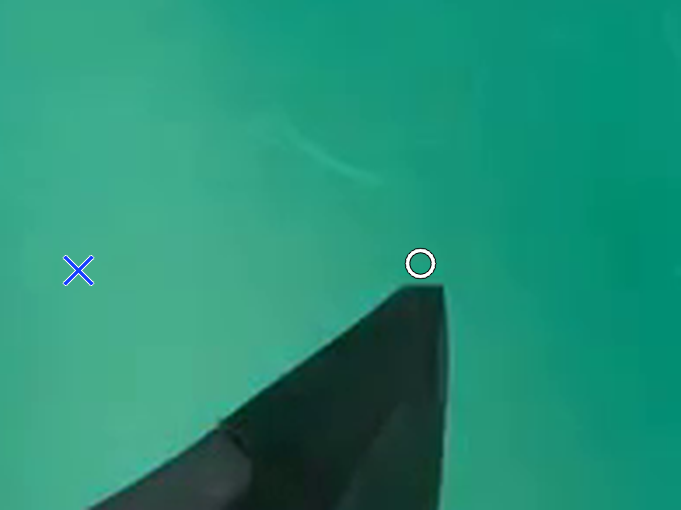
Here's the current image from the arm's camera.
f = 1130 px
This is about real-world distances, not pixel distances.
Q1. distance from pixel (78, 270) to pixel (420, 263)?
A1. 0.099 m.

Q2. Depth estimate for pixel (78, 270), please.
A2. 0.342 m.

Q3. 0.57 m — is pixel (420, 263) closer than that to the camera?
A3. Yes.

